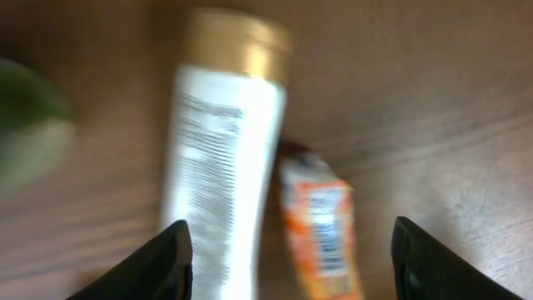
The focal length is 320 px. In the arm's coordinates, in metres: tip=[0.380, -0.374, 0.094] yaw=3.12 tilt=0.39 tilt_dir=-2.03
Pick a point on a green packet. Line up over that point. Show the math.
Green packet: at (25, 118)
Going straight down, the gripper lands at: (263, 161)
Error right in the image ≈ -0.110 m
Error up in the image ≈ 0.030 m
Image right, in the arm's axes = (cos(yaw), sin(yaw)) = (cos(3.12), sin(3.12)) = (-1.000, 0.022)
Image up, in the arm's axes = (-sin(yaw), cos(yaw)) = (-0.022, -1.000)
Move = error right × image right + error up × image up = -0.110 × (-1.000, 0.022) + 0.030 × (-0.022, -1.000) = (0.109, -0.032) m
Goal = tip + move = (0.380, -0.374) + (0.109, -0.032) = (0.489, -0.406) m
Length of the move = √(0.109² + (-0.032)²) = 0.114 m
Lined up before the move (within 0.02 m)? 0.114 ≥ 0.02, so no
